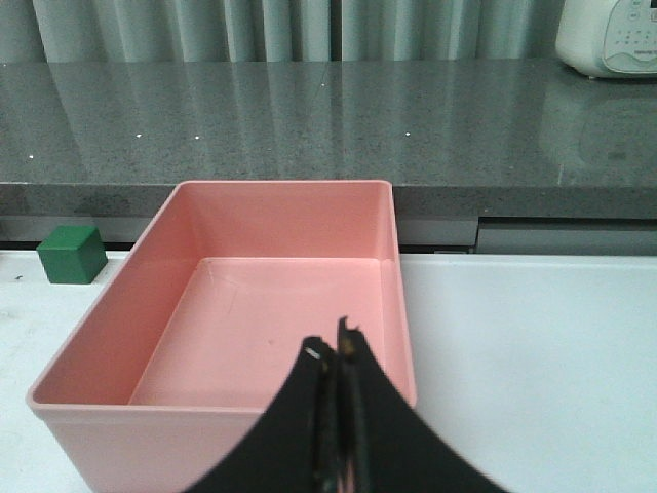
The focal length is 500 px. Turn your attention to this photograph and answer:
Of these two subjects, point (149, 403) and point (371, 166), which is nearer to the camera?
point (149, 403)

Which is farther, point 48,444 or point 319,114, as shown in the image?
point 319,114

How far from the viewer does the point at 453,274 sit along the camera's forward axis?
1.878 feet

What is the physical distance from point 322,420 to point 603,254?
619mm

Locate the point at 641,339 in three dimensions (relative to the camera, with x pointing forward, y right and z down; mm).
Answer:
(480, 297, 99)

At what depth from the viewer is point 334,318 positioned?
51.1 cm

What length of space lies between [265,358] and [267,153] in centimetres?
29.2

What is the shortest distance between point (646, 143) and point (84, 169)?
0.703m

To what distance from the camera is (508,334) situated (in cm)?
49.0

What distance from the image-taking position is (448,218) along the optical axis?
1.947 feet

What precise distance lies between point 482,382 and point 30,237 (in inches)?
22.20

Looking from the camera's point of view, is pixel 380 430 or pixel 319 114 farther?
pixel 319 114

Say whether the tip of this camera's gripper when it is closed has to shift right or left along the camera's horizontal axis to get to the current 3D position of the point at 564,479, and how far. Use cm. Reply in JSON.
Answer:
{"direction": "right", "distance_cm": 16.7}

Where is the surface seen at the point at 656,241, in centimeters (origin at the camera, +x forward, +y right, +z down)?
(59.2, 38.5, 0.8)

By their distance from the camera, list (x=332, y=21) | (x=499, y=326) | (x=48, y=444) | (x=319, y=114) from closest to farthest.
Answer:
1. (x=48, y=444)
2. (x=499, y=326)
3. (x=319, y=114)
4. (x=332, y=21)

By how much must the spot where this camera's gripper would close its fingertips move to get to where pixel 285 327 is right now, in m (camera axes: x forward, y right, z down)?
(0.385, -0.042, 0.060)

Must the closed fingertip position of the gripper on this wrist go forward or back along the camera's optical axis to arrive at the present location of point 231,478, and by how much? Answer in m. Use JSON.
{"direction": "back", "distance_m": 0.052}

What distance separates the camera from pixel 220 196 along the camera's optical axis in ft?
1.846

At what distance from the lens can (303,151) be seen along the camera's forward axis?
2.157 feet

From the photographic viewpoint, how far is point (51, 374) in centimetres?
33.2

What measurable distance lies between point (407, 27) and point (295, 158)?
1.905ft

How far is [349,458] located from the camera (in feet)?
0.278

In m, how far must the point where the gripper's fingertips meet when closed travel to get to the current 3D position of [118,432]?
0.253

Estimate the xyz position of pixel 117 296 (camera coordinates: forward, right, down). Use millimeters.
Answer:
(411, -168, 50)

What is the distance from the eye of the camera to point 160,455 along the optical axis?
12.84 inches

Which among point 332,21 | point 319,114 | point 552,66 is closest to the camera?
point 319,114

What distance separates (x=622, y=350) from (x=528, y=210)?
17.3 cm
